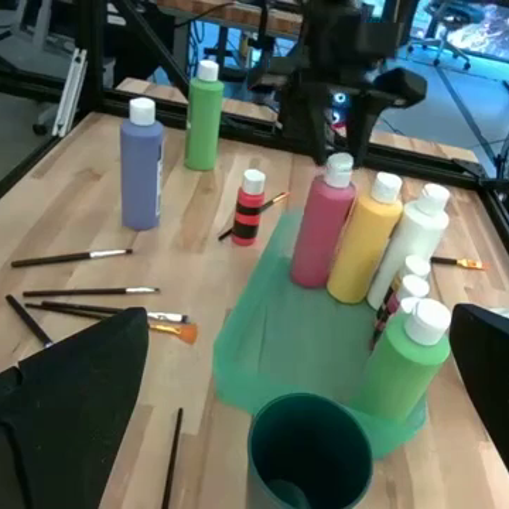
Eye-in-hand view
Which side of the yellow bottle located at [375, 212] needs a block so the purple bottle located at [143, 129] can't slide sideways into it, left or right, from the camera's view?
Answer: Left
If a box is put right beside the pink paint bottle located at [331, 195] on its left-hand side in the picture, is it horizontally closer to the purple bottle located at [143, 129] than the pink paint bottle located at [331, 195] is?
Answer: Yes
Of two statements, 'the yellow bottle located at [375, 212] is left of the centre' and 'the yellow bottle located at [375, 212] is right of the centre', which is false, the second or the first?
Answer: The first
